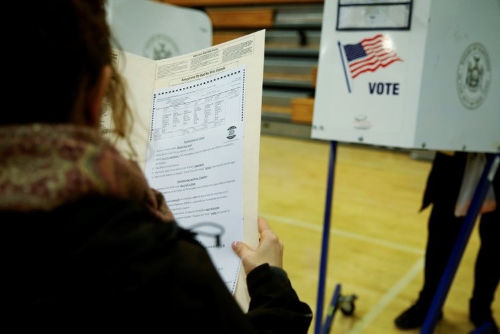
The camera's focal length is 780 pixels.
How far back from pixel (31, 128) is the black shoe at (413, 317) along the optical axis? I need it in m. 2.10 m.
What's the camera depth reading for pixel (118, 97)? I need it in m. 1.80 m.
What's the camera depth reading for pixel (150, 20)? I need it in m. 3.76 m.
From the viewpoint of this shot, is pixel (102, 223) under 3.8 m away? (yes/no) Yes.
Let me check the distance from pixel (31, 128) to pixel (102, 223). I need it in m. 0.24 m.
If you measured straight from pixel (118, 97) to the black shoe at (413, 317) with a ruler, what would you get? I need it in m. 2.32 m.
